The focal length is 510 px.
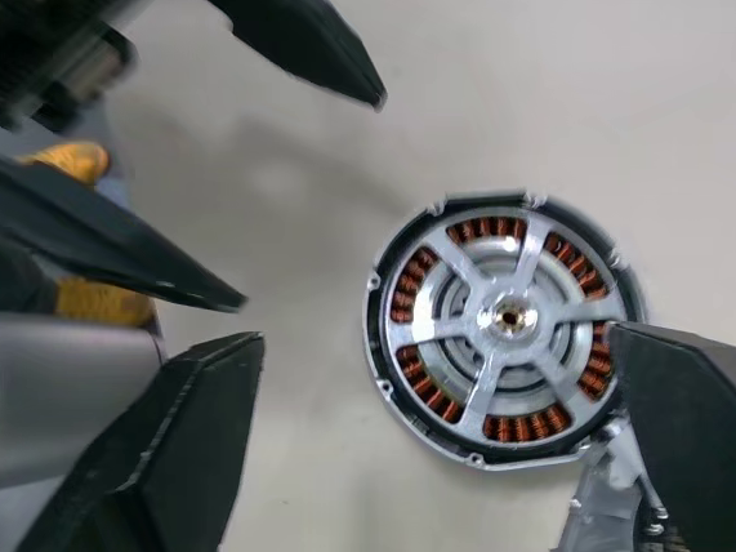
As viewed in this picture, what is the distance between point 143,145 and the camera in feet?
0.705

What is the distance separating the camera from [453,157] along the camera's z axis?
20.8 cm

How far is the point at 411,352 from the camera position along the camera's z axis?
17.7 centimetres

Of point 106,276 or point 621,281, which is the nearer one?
point 106,276

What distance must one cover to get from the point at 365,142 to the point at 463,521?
0.486 feet

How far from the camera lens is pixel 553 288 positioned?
0.176 meters

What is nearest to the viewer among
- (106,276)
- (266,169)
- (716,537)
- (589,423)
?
(716,537)

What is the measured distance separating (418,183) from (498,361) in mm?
79

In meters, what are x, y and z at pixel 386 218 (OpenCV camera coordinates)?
(0.007, -0.023, 0.200)

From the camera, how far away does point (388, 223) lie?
200 mm

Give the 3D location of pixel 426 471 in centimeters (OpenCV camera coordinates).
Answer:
(2.0, 6.6, 17.0)

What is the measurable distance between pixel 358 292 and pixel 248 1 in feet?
0.329

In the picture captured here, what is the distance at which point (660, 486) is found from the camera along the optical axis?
81 millimetres

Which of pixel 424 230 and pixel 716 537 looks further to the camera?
pixel 424 230

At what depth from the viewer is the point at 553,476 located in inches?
6.54

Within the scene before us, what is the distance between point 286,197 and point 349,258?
0.122 feet

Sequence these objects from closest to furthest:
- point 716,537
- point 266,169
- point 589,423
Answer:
point 716,537
point 589,423
point 266,169

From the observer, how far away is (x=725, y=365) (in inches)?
2.84

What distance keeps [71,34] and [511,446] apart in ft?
0.554

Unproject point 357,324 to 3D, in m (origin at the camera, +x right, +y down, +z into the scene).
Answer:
(-0.004, 0.018, 0.187)

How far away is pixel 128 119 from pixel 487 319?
0.171 m

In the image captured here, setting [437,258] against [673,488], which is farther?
[437,258]

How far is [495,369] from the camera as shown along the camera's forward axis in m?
0.167
